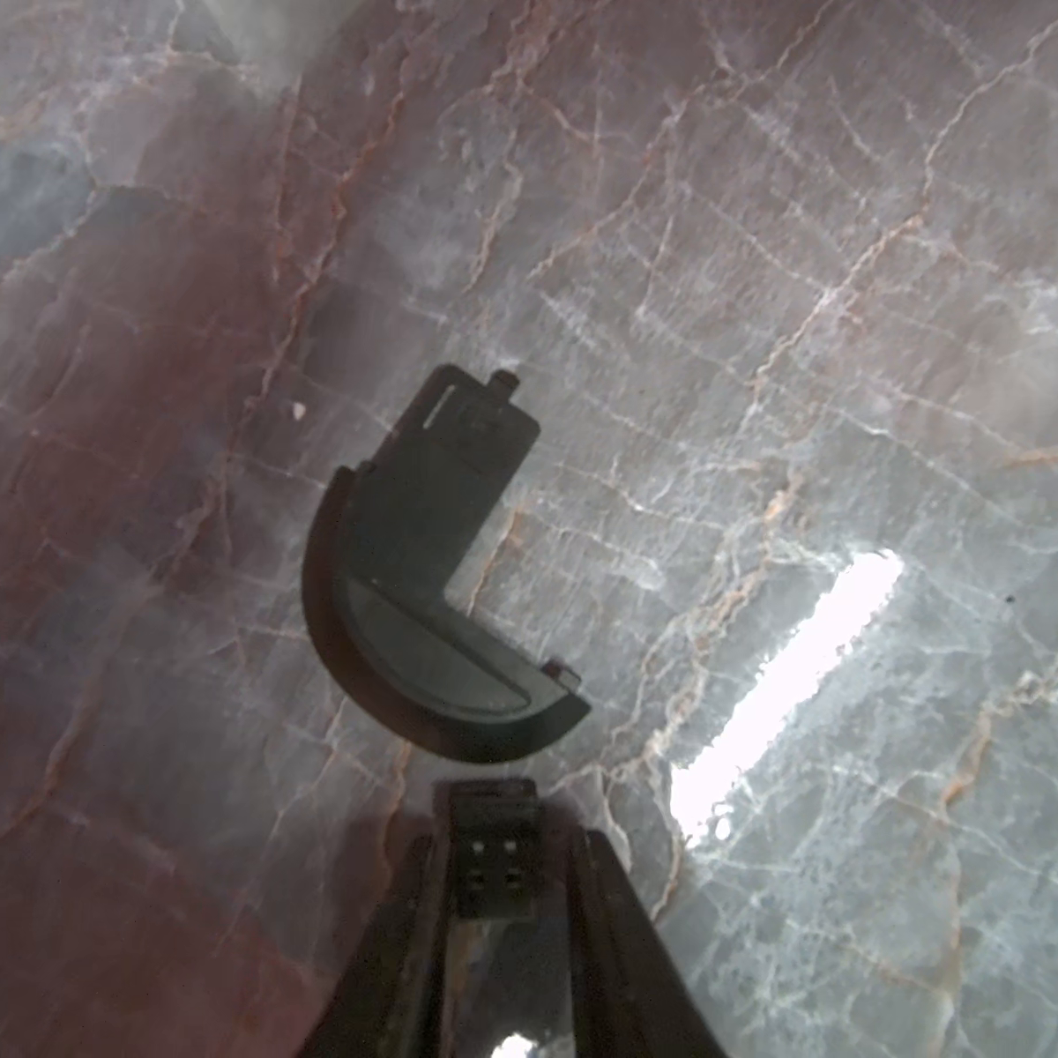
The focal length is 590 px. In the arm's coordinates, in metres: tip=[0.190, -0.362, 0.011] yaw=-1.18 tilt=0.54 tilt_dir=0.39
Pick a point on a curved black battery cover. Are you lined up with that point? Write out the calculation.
Curved black battery cover: at (436, 677)
Spot straight below the gripper: (509, 860)
Offset right in the image ≈ -0.011 m
Offset up in the image ≈ 0.027 m
Image right, in the arm's axes = (cos(yaw), sin(yaw)) = (cos(-1.18), sin(-1.18)) = (0.381, -0.925)
Image up, in the arm's axes = (-sin(yaw), cos(yaw)) = (0.925, 0.381)
Move = offset right · image right + offset up · image up = -0.011 · (0.381, -0.925) + 0.027 · (0.925, 0.381) = (0.021, 0.020) m
Goal = tip + move = (0.190, -0.362) + (0.021, 0.020) = (0.211, -0.342) m
Length of the move = √(0.021² + 0.020²) = 0.029 m
Lined up (within 0.02 m)? 0.029 ≥ 0.02, so no
